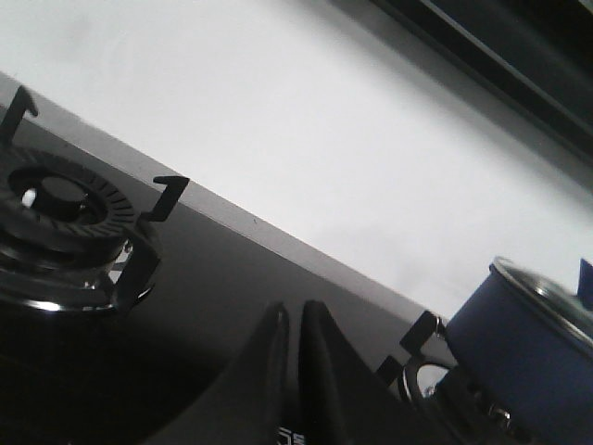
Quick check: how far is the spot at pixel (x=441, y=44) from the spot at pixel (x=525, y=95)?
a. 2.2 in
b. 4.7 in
b. 4.7 in
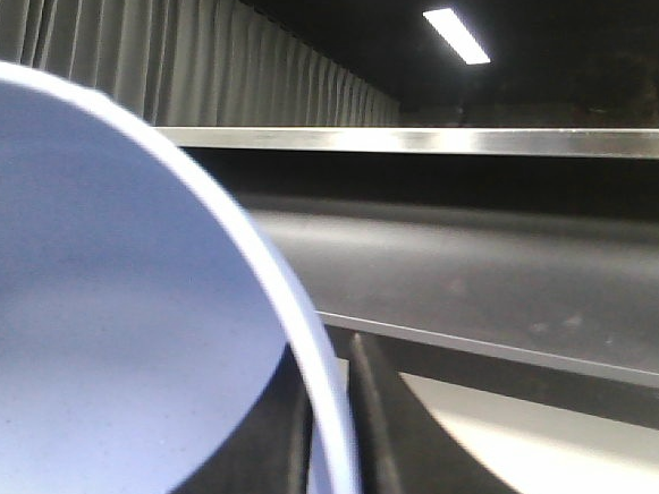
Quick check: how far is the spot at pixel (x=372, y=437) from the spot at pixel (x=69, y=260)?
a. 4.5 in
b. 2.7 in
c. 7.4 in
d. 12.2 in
a. 4.5 in
